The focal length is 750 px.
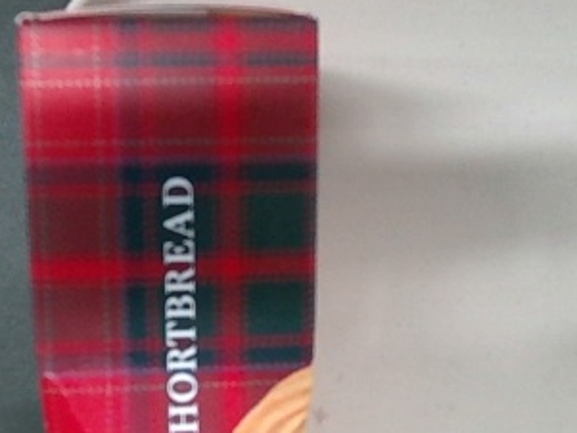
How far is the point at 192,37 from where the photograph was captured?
3.81 inches

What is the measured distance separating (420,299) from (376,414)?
3.6 cm

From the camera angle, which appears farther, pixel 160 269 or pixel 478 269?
pixel 478 269

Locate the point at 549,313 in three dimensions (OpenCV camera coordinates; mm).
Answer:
(76, 28, 225)

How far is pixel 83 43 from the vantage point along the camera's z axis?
0.094 m

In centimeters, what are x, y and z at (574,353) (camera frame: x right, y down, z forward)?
(8.4, 4.1, 22.7)

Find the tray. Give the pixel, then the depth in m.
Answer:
(522,240), 0.221 m

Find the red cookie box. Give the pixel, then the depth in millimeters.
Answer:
[167,336], 100 millimeters

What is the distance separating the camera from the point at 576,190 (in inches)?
8.72

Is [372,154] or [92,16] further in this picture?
[372,154]

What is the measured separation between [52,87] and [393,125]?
13.2cm

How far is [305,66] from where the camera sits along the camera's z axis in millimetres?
100

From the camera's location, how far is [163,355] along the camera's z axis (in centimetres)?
10.0

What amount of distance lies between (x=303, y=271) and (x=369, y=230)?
0.113 m

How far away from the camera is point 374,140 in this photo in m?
0.211

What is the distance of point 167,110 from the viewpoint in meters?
0.097

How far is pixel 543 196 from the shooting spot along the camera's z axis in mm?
220
